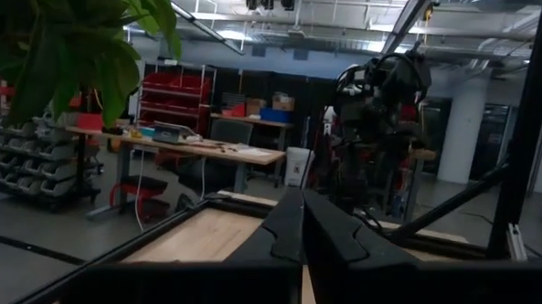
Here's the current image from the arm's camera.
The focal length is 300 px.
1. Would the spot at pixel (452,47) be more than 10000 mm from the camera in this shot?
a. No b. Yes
a.
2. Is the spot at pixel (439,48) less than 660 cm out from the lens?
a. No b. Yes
b.
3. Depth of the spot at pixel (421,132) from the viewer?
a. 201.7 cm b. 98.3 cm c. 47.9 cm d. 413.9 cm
c.
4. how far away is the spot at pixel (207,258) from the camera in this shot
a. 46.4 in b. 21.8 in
b.
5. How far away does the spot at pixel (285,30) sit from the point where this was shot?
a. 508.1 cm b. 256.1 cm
a.
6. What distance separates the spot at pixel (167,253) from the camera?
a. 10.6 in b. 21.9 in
b.
